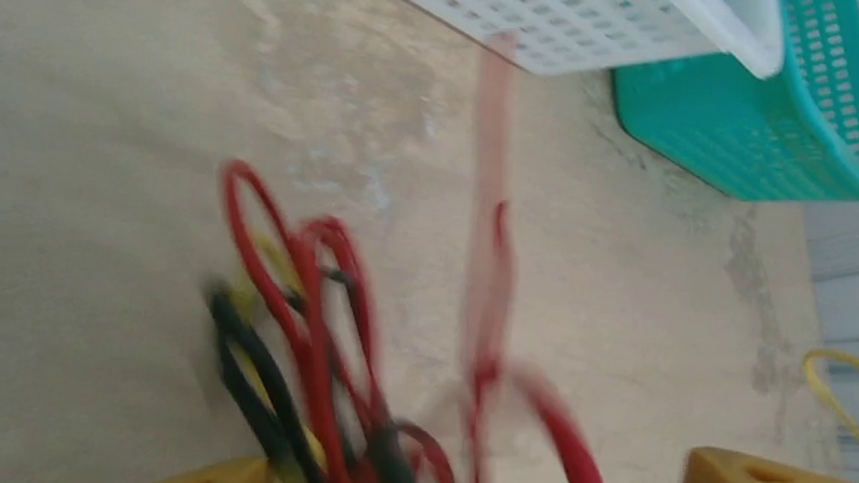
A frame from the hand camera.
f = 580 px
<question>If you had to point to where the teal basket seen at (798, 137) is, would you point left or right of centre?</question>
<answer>right</answer>
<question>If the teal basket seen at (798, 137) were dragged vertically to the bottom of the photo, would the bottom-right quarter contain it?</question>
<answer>yes</answer>
